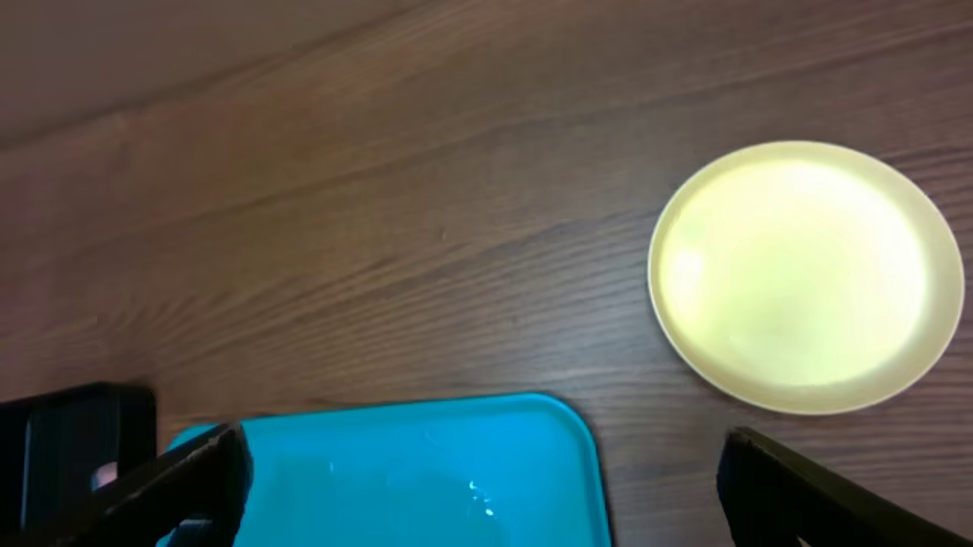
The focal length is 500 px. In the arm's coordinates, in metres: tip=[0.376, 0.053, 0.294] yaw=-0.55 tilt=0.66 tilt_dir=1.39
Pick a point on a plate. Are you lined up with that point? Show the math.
Plate: pixel (806, 274)
Going straight down, the gripper lands at: (591, 385)
Gap right in the image ~ 0.153 m
Gap up in the image ~ 0.079 m
Image right, in the arm's axes = (cos(yaw), sin(yaw)) = (cos(-0.55), sin(-0.55)) = (0.853, -0.523)
Image up, in the arm's axes = (-sin(yaw), cos(yaw)) = (0.523, 0.853)
Move = gap right * image right + gap up * image up = 0.153 * (0.853, -0.523) + 0.079 * (0.523, 0.853) = (0.172, -0.013) m
Goal = tip + move = (0.376, 0.053) + (0.172, -0.013) = (0.548, 0.040) m
Distance to move = sqrt(0.172**2 + (-0.013)**2) = 0.172 m
Lined up (within 0.02 m)? 0.172 >= 0.02, so no
